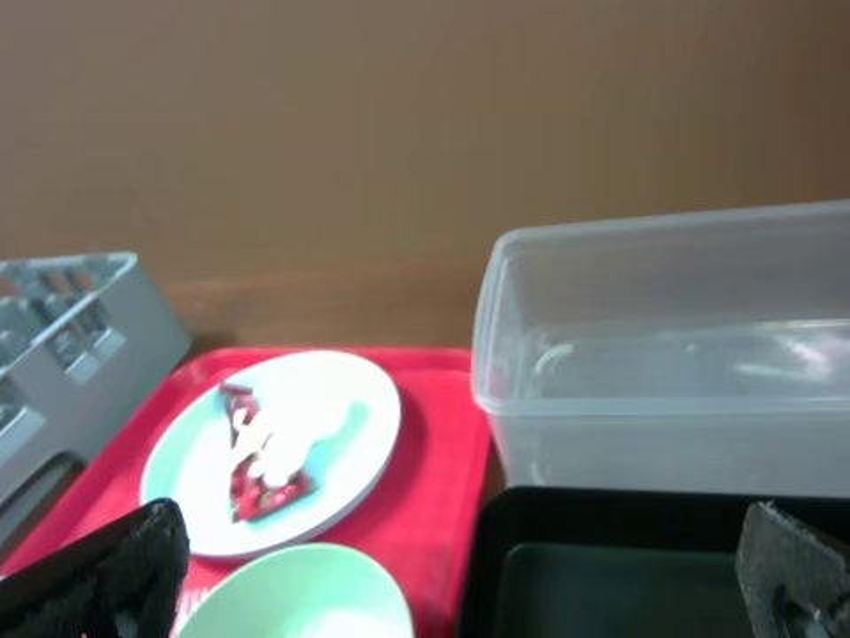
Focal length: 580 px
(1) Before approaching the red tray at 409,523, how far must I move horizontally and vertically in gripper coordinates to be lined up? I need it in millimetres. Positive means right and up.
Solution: [-33, -191]
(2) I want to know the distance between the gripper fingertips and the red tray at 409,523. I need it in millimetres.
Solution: 277
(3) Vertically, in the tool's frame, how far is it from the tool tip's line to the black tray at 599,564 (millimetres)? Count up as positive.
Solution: -180
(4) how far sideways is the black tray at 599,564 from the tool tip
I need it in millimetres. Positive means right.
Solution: 74
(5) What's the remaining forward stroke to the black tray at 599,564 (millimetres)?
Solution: 157
